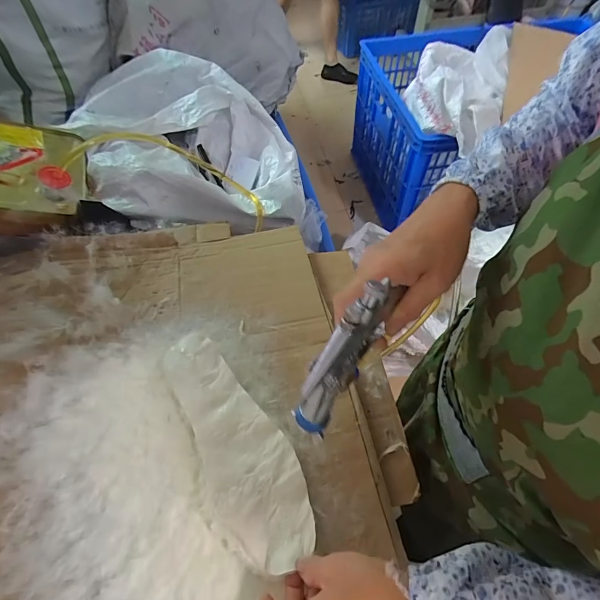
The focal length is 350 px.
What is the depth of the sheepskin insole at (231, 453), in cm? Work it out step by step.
Endpoints: (198, 333), (275, 576)
Actual span: about 27.7 cm
Span in pixels = sqrt((275 - 198)^2 + (576 - 333)^2) = 255 px
Depth = focal length * actual span / span in pixels = 350 * 27.7 / 255 = 38.0 cm
